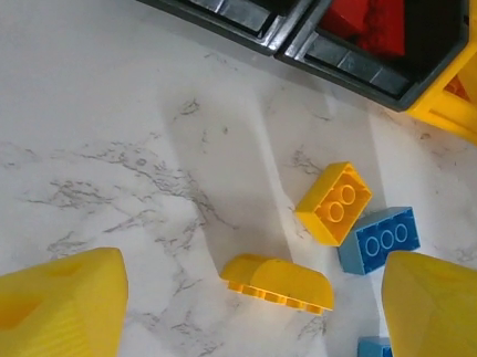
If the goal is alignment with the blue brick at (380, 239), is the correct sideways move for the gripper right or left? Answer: right
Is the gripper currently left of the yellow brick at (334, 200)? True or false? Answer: True.
